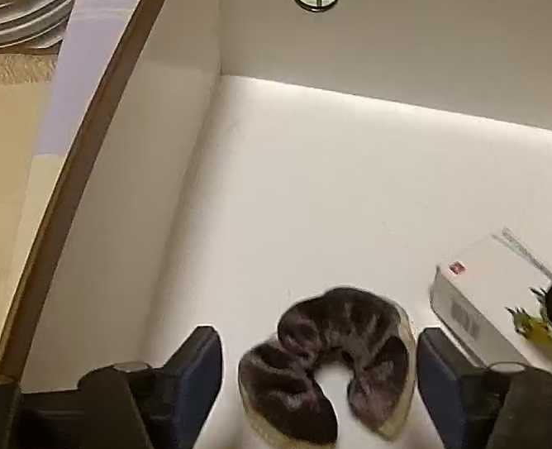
depth to pixel (367, 250) - 259 millimeters
depth of pixel (541, 74) - 261 millimeters
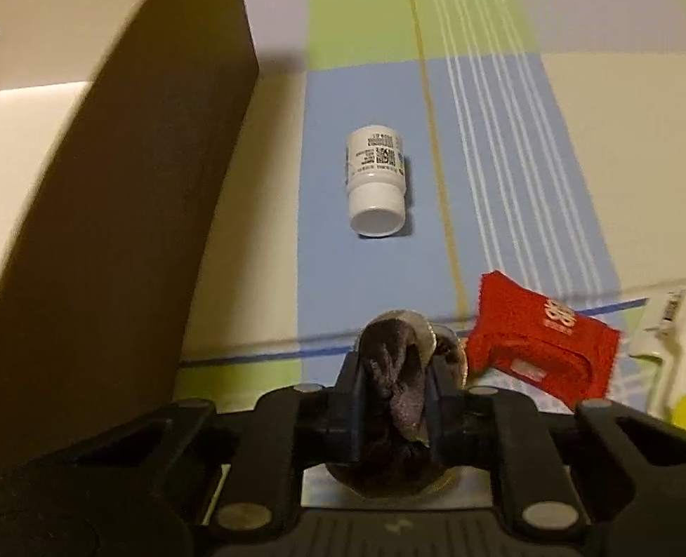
depth to pixel (309, 133) - 270 millimeters
depth of pixel (519, 71) - 279 millimeters
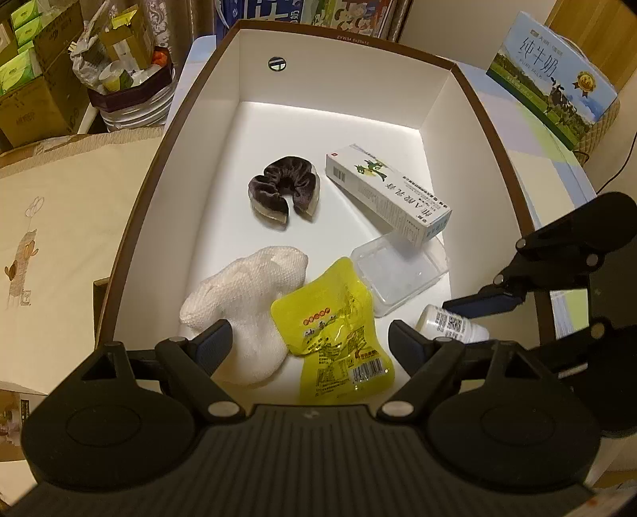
depth to pixel (91, 303) - 444 millimeters
depth of pixel (276, 63) - 276 millimeters
